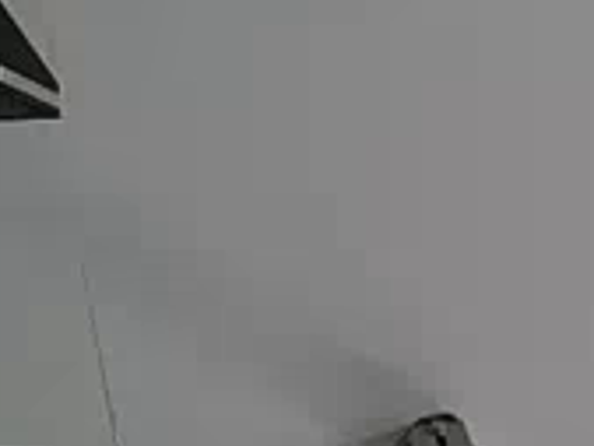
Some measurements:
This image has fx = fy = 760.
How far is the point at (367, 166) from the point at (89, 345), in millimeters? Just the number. 192
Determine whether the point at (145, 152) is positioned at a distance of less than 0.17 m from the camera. No
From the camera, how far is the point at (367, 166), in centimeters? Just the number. 42.4
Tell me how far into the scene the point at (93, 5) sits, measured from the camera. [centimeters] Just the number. 40.6
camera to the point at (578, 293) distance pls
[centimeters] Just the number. 44.0
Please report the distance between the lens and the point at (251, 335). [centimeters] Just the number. 44.9
